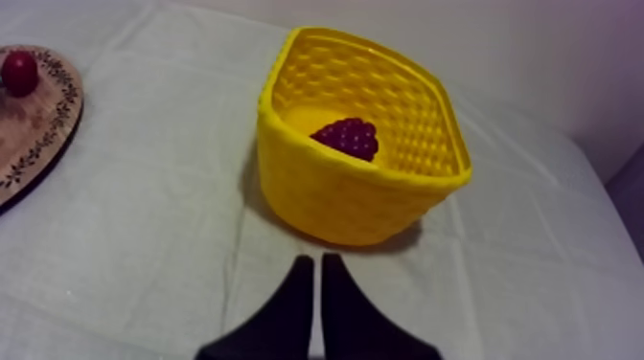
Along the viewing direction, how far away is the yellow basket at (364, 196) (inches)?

10.3 inches.

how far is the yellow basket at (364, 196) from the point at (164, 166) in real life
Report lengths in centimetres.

19.1 centimetres.

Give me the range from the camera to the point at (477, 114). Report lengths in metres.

0.614 metres.

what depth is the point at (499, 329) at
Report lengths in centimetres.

31.8 centimetres.

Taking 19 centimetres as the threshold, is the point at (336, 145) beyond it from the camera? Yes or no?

Yes.

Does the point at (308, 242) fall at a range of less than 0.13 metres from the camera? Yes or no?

No.

